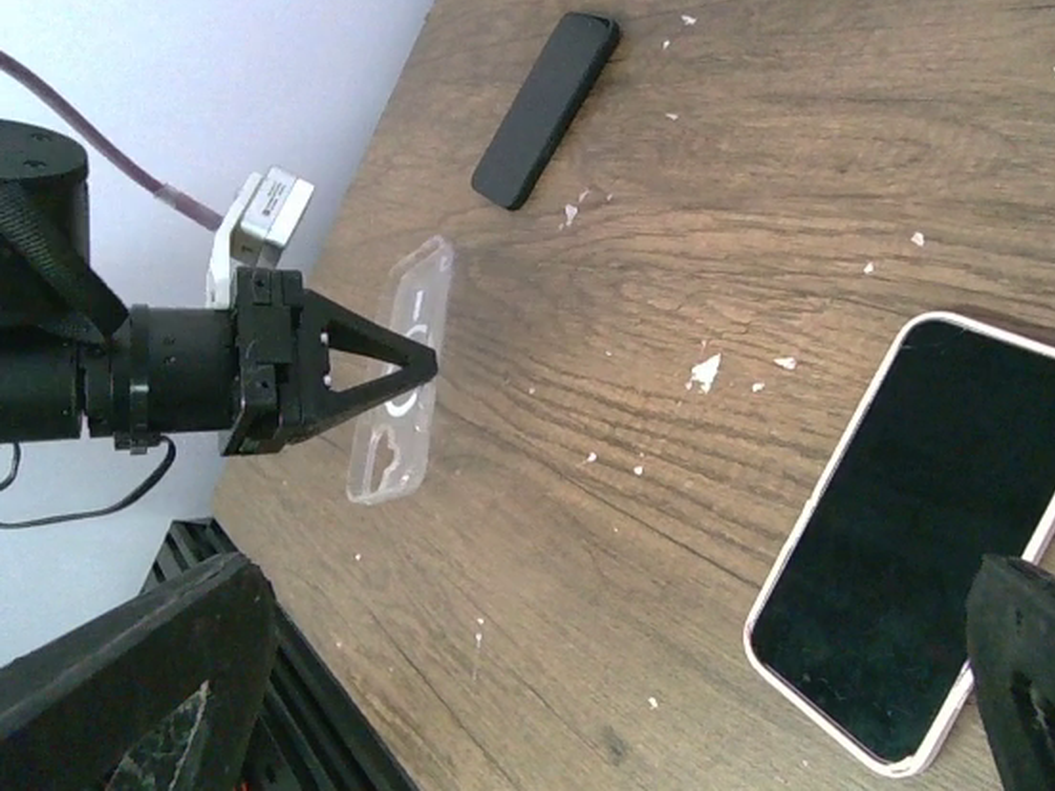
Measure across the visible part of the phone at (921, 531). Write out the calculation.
Physical size ≈ 15.1 cm
Edge pixels: (820, 725), (1024, 338)
Size in pixels = √((1024 - 820)² + (725 - 338)²) = 437 px
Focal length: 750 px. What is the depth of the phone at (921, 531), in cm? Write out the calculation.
Distance from the camera = focal length × physical size / size in pixels = 750 × 15.1 / 437 = 25.9 cm
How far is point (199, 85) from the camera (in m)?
0.682
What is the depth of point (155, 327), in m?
0.320
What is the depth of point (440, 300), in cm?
48.6
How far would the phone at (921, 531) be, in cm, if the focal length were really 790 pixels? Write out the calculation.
Distance from the camera = focal length × physical size / size in pixels = 790 × 15.1 / 437 = 27.3 cm
